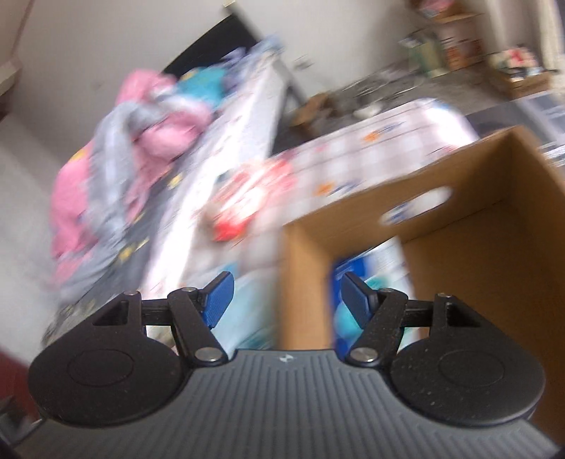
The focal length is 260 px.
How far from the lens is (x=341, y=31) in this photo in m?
1.41

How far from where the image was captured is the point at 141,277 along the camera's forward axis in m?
0.59

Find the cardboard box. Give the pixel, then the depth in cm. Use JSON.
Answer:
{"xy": [477, 177], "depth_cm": 23.2}

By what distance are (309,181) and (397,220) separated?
0.820 feet

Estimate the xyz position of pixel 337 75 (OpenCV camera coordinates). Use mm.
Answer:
(368, -1012, 1674)

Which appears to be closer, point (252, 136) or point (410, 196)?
point (410, 196)

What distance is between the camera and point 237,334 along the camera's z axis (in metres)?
0.25

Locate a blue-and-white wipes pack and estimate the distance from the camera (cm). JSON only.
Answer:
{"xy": [367, 261], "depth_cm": 28.9}

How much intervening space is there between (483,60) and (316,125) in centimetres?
116.4

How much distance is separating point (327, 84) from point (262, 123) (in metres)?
0.90

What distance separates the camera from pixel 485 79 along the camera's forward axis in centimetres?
97.3

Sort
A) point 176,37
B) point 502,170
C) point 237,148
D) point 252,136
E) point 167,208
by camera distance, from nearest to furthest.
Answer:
1. point 502,170
2. point 167,208
3. point 237,148
4. point 252,136
5. point 176,37

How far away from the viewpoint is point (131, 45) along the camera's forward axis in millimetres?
1526

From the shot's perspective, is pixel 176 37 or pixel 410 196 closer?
pixel 410 196

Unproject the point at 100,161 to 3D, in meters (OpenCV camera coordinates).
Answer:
(-0.695, -0.207, 0.795)

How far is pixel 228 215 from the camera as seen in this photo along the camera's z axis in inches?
20.02

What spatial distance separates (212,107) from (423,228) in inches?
46.97

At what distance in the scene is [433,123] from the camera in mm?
409

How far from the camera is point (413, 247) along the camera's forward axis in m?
0.30
